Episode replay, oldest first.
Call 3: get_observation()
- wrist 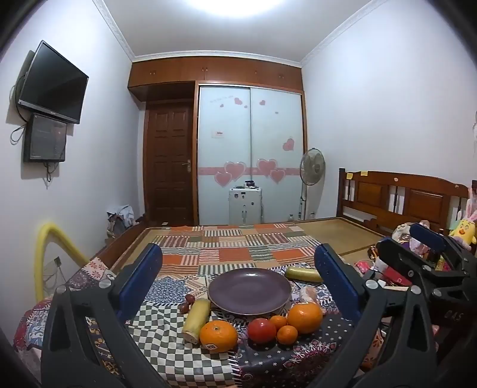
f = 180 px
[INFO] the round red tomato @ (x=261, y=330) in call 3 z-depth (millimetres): 236
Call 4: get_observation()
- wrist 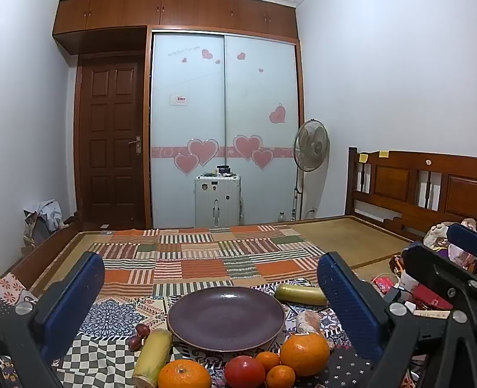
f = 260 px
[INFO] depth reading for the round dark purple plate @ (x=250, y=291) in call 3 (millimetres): 396
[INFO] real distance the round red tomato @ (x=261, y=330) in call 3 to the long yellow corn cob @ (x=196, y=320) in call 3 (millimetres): 117
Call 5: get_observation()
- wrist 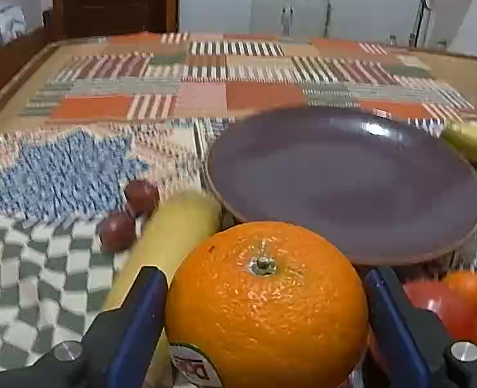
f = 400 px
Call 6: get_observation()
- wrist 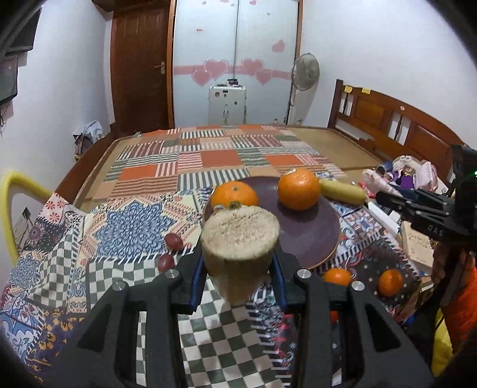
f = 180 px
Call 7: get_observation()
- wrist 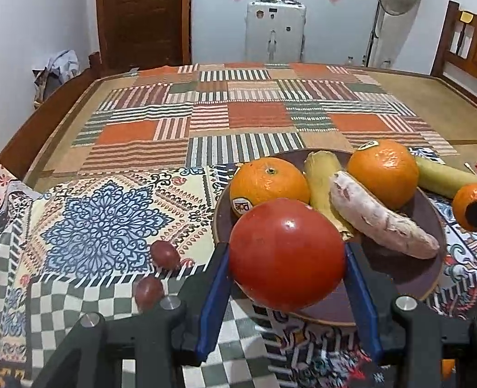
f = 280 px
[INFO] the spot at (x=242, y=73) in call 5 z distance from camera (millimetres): 988
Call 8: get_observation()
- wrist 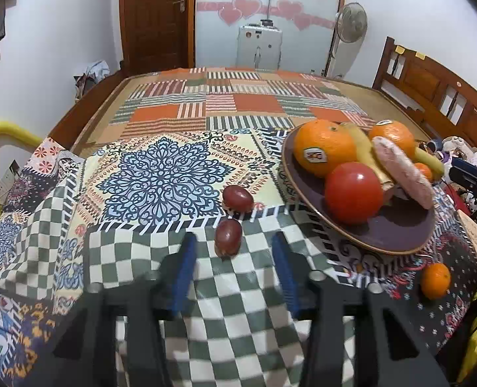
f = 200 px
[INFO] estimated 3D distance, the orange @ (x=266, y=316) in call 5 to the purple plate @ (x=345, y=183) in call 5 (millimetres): 195
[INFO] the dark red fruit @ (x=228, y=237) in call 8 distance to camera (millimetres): 139
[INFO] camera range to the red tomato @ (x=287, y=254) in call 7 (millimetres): 97
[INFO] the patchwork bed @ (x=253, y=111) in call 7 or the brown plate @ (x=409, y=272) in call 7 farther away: patchwork bed
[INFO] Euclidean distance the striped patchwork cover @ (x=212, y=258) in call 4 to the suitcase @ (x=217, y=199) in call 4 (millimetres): 924
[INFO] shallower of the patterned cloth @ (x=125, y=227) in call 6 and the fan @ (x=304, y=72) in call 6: patterned cloth
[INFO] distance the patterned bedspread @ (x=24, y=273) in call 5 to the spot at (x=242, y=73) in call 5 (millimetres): 878
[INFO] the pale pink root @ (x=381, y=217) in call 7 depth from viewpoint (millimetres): 165
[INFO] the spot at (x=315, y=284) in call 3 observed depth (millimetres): 411
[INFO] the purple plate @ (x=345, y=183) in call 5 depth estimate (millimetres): 273
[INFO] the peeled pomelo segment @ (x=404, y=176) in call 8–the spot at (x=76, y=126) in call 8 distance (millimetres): 841
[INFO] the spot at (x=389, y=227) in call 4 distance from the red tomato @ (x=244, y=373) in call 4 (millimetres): 1550
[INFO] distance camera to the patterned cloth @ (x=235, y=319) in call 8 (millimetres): 111
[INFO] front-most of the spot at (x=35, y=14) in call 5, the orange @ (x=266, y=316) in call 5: orange @ (x=266, y=316) in call 5
